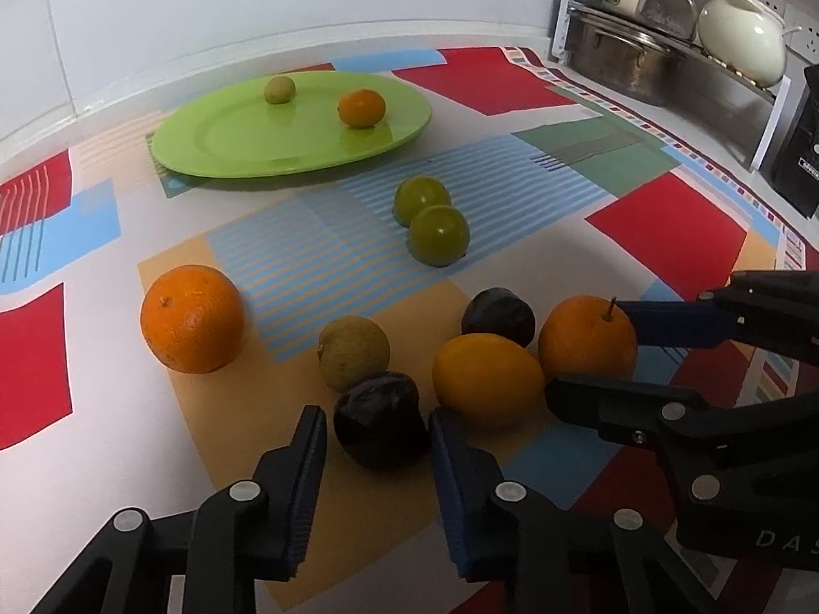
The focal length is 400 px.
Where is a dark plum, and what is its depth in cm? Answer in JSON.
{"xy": [379, 428], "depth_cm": 10.8}
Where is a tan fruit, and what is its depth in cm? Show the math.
Location: (354, 351)
Endpoints: (318, 367), (384, 332)
Apparent size = √((384 − 318)² + (367 − 332)²) = 75 px
Physical size ≈ 2.5 cm
Distance = focal length × physical size / apparent size = 400 × 2.5 / 75 = 13.3 cm
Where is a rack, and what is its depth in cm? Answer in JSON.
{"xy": [653, 33], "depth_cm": 36.5}
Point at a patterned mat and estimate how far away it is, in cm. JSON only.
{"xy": [666, 234], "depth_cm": 21.7}
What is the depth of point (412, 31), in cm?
40.9
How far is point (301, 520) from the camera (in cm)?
7.6
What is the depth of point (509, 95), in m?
0.37
